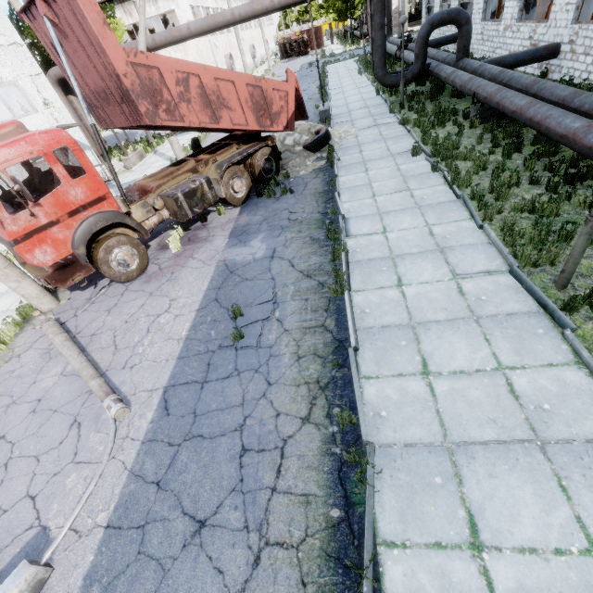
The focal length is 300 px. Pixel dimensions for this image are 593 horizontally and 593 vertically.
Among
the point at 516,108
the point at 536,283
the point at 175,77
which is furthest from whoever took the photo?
the point at 516,108

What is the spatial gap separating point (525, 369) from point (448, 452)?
170 centimetres

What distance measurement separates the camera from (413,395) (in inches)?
167

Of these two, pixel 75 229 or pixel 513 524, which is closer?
pixel 513 524

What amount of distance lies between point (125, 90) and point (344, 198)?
6131mm

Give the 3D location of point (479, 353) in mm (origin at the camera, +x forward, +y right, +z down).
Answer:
(4477, 2763, 860)

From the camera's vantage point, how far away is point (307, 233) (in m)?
8.11

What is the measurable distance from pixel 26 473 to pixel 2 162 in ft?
18.5

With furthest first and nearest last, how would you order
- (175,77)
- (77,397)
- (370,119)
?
(370,119) → (175,77) → (77,397)

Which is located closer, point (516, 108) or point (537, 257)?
point (537, 257)

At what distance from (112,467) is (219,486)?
1822mm

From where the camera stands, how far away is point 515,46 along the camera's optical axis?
15180mm

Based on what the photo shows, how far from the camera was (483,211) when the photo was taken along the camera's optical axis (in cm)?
679

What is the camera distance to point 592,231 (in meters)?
4.23

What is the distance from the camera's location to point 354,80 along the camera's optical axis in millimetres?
23547

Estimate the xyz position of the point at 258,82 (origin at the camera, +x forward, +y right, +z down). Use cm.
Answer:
(924, -120, -669)

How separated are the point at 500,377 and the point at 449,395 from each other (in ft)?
2.45

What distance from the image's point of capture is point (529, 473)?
10.9 ft

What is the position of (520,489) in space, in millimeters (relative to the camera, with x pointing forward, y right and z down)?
(3229, 2437, 2104)

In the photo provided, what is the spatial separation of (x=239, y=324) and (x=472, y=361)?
163 inches

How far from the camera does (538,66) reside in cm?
1370

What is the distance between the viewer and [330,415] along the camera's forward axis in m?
4.29

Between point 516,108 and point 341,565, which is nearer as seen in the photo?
point 341,565
